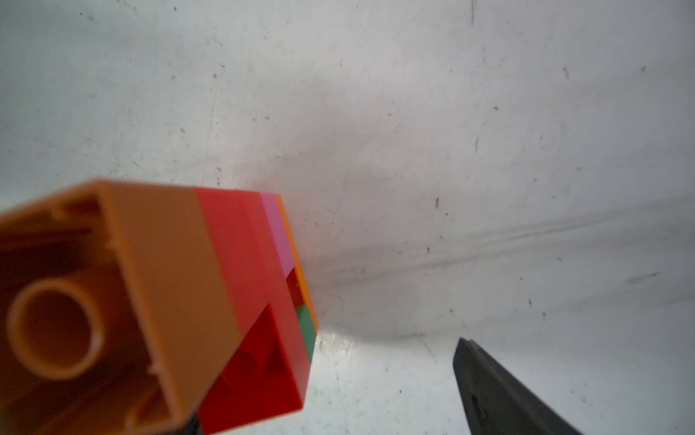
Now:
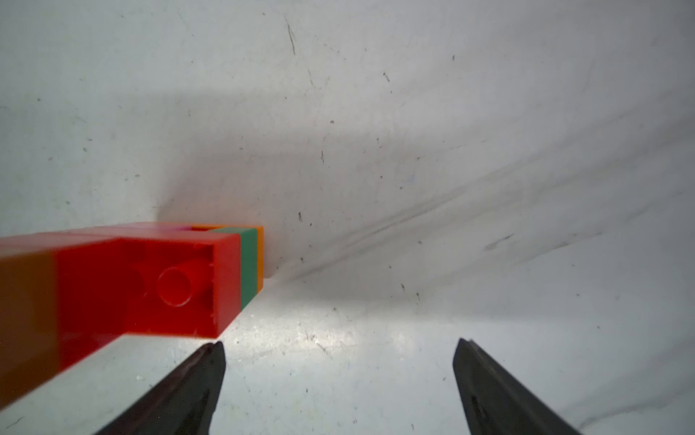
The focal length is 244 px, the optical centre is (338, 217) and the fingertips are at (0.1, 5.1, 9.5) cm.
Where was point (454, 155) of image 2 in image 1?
[617, 174]
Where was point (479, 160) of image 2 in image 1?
[643, 186]
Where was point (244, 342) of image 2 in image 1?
[344, 326]
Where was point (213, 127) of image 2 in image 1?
[364, 84]
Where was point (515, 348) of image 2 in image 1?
[632, 393]
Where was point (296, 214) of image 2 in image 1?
[433, 199]
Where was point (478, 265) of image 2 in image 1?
[615, 298]
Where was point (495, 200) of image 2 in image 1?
[650, 232]
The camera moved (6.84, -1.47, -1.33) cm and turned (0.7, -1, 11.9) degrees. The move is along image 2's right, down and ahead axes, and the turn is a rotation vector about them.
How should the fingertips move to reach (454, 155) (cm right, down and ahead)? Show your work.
In image 1: (617, 174)
Lens distortion: small
Corrected for the turn = (617, 174) rotated by (-0.7, 1, -11.9) degrees = (611, 118)
Parallax in x = 611 - 454 = 157 px
Pixels from centre = 611 - 338 = 273 px
Depth = (focal length * move right - pixels from centre * move ahead) / parallax = (244 * 6.84 - 273 * (-1.33)) / 157 = (1668.96 - (-363.09)) / 157 = 2032.05 / 157 = 12.9 cm
Right of the camera: about 6.1 cm
Down from the camera: about -3.1 cm
From the fingertips = (right, down, depth) - fingertips = (6.1, -3.1, 12.9) - (0.1, 5.1, 9.5) = (6.0, -8.2, 3.4) cm
Would closing now pinch that exact spot? no
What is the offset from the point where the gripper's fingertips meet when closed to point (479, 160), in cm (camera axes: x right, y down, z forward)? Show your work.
In image 1: (643, 186)
Lens distortion: small
Corrected for the turn = (643, 186) rotated by (-0.7, 1, -11.9) degrees = (640, 125)
Parallax in x = 640 - 479 = 161 px
Pixels from centre = 640 - 338 = 302 px
Depth = (focal length * move right - pixels from centre * move ahead) / parallax = (244 * 6.84 - 302 * (-1.33)) / 161 = (1668.96 - (-401.66)) / 161 = 2070.62 / 161 = 12.9 cm
Right of the camera: about 7.5 cm
Down from the camera: about -2.8 cm
From the fingertips = (right, down, depth) - fingertips = (7.5, -2.8, 12.9) - (0.1, 5.1, 9.5) = (7.4, -7.9, 3.4) cm
Would closing now pinch that exact spot? no
